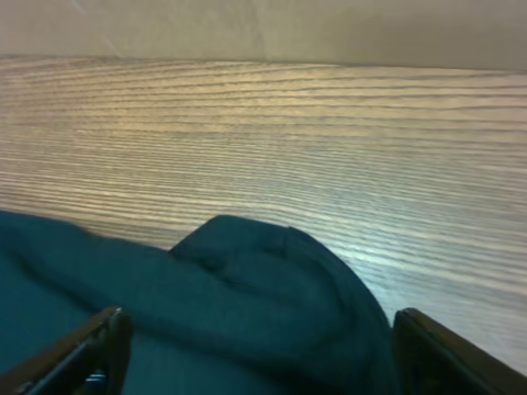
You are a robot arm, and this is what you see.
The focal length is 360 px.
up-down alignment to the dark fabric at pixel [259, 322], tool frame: Down by 3 inches.
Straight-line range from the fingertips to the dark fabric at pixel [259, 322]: 5 inches.
